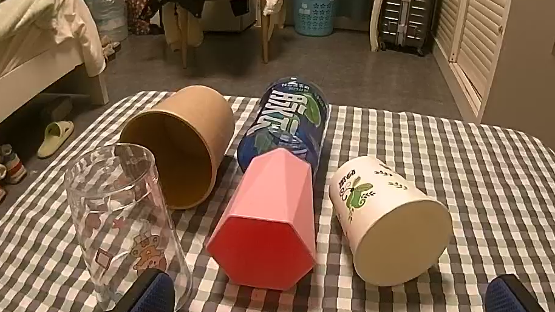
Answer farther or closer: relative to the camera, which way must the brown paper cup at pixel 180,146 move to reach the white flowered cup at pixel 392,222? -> Closer.
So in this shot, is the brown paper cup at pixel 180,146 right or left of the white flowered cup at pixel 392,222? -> Left.
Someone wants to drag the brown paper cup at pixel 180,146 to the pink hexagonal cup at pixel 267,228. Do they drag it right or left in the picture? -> Right.
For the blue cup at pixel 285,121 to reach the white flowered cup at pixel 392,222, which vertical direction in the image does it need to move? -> Down.
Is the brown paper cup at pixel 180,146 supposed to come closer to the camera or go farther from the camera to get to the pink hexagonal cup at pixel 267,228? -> Closer.
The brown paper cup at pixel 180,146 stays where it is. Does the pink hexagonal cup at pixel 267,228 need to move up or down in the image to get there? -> Up.
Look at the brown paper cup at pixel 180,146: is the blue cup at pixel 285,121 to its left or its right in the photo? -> Right.
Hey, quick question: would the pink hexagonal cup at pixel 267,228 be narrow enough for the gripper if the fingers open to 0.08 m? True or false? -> True.
